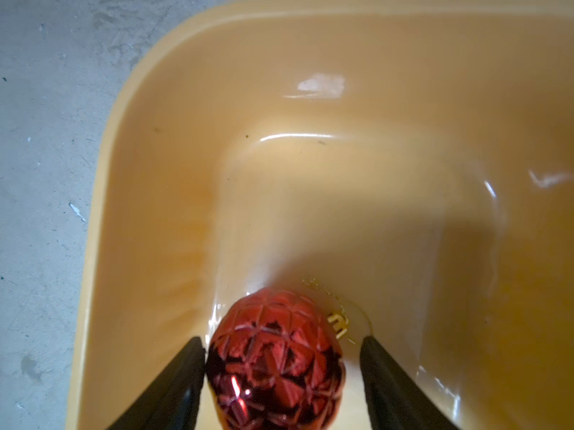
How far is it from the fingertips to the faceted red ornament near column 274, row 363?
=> Approximately 0.017 meters
